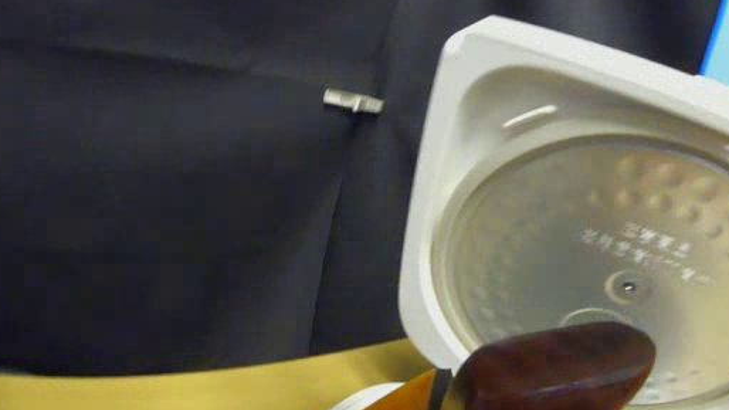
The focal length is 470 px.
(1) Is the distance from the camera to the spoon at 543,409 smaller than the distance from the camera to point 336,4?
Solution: yes
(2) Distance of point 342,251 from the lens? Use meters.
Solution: 0.872 meters
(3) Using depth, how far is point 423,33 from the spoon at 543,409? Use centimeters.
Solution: 68.4 centimeters
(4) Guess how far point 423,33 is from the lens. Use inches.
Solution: 25.8 inches
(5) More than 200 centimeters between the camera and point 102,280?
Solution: no
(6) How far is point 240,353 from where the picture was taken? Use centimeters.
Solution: 102.5 centimeters
